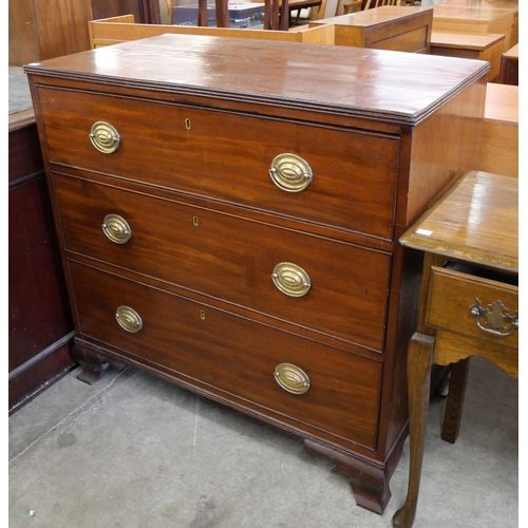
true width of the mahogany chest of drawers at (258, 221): 116 cm
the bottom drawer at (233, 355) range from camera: 241 cm
